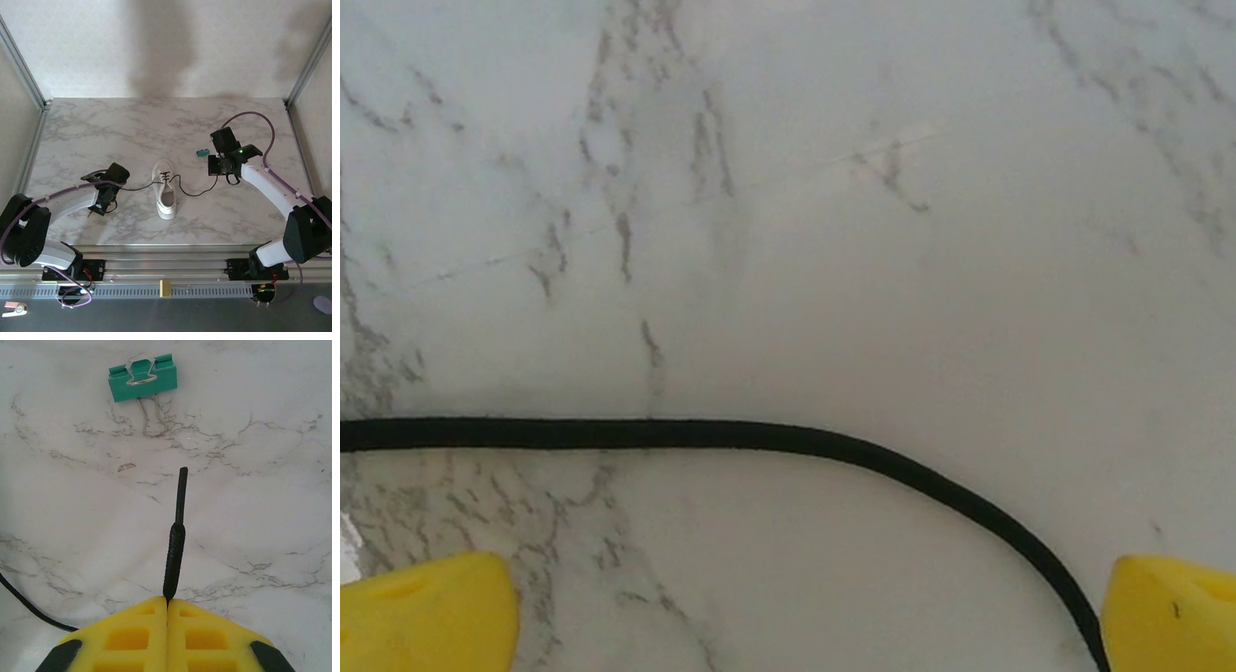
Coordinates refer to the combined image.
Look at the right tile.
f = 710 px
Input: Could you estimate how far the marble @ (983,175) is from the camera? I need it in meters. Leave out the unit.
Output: 0.114
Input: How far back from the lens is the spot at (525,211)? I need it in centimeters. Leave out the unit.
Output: 9.9
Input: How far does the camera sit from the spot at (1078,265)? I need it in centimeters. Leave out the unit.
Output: 11.9
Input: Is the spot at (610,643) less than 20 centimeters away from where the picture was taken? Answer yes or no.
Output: Yes
